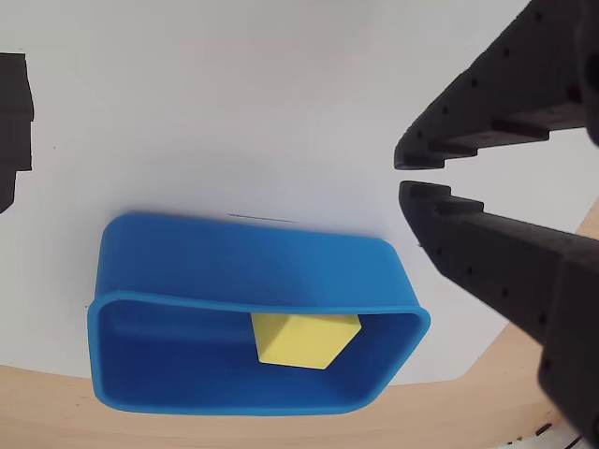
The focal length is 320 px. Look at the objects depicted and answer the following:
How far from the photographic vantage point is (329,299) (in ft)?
0.839

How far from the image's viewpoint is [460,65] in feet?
0.790

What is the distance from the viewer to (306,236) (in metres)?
0.298

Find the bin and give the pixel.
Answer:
(234, 407)

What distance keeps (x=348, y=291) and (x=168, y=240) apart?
0.497 feet

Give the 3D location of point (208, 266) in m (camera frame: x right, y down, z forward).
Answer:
(-0.050, 0.016, 0.250)

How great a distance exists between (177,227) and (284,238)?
0.302 feet

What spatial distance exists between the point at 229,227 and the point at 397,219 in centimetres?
16.3

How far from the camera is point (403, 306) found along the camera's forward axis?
0.883 feet

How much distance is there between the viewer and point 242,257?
0.263 meters

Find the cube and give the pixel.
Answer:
[303,339]

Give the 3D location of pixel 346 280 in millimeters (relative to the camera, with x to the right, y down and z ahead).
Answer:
(62, 29, 273)

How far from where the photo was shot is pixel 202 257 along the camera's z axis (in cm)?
25.4

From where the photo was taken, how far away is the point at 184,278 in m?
0.239

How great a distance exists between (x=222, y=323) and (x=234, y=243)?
0.438 ft

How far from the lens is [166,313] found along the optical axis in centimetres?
35.0
